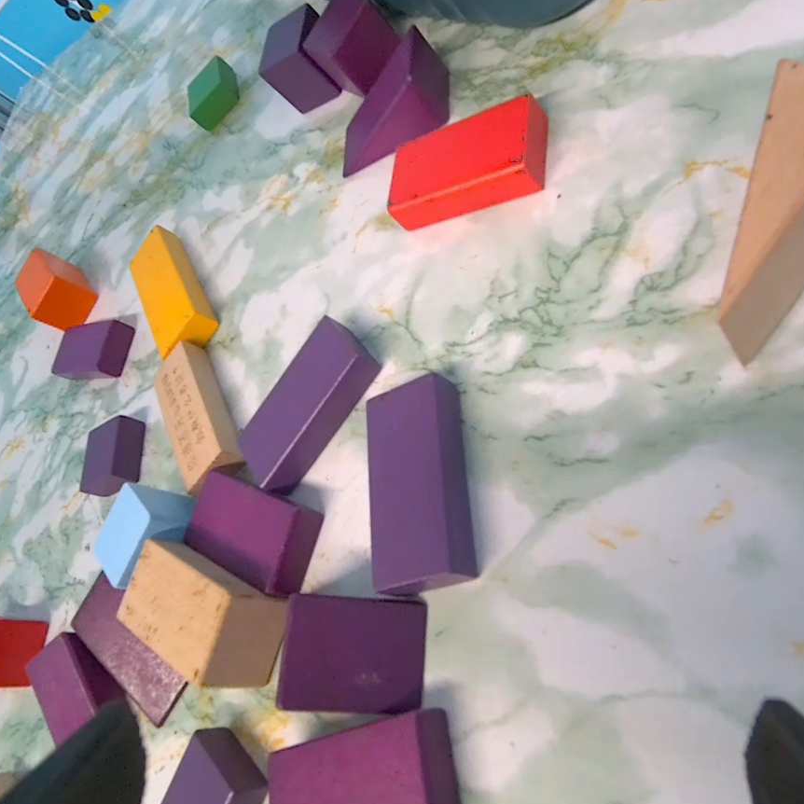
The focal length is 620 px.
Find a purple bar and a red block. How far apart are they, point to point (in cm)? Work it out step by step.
Purple bar: at (333, 367), depth ~ 22.8 cm
Red block: at (477, 165), depth ~ 21.8 cm
Gap in the image plane ~ 8.3 cm
Depth gap = 22.8 - 21.8 = 1.0 cm
Distance = sqrt(gap in the image plane**2 + depth gap**2) = sqrt(8.3**2 + 1.0**2) = 8.4 cm
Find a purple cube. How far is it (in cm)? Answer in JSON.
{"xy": [215, 795], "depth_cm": 19.2}
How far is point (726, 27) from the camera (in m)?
0.20
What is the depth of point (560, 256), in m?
0.20
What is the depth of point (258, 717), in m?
0.21
